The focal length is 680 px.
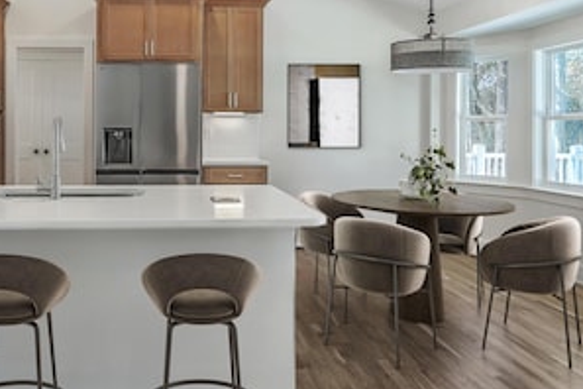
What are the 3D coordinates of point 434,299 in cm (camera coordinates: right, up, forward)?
(84, -62, 443)

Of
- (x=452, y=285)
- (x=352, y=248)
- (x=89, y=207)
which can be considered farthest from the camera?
(x=452, y=285)

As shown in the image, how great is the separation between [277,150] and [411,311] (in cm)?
275

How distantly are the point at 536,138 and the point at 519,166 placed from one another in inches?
12.4

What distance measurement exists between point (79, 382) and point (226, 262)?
3.01 ft

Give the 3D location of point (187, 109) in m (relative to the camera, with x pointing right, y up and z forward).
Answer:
(-0.93, 0.76, 5.96)

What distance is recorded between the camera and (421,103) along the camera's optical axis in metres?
7.18

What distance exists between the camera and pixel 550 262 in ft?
12.8

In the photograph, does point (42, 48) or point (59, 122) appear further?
point (42, 48)

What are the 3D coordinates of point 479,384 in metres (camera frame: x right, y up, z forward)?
(0.87, -0.89, 3.56)

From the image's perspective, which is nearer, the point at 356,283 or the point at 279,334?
the point at 279,334

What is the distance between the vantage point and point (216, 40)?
6.30 metres

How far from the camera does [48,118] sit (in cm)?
635

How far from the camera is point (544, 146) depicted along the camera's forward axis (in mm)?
6327

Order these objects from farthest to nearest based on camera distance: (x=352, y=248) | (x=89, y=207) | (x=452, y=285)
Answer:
(x=452, y=285), (x=352, y=248), (x=89, y=207)

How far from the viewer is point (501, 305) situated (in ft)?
16.5

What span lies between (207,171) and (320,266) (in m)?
1.30

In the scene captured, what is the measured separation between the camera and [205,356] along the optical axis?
284cm

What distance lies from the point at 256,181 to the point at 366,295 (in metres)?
1.57

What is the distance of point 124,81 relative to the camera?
19.2ft

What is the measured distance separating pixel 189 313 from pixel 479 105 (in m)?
5.24

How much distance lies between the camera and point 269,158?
22.6 ft

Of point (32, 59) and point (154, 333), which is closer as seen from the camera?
point (154, 333)
